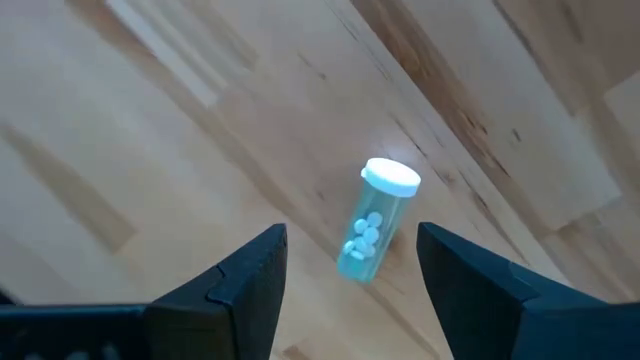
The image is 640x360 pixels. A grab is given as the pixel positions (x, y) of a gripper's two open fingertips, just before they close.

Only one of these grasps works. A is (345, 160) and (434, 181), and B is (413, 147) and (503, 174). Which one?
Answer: A

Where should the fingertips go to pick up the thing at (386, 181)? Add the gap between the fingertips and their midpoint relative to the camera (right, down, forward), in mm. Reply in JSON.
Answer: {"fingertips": [[377, 200], [402, 143]], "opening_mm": 32, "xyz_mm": [32, -3, 162]}

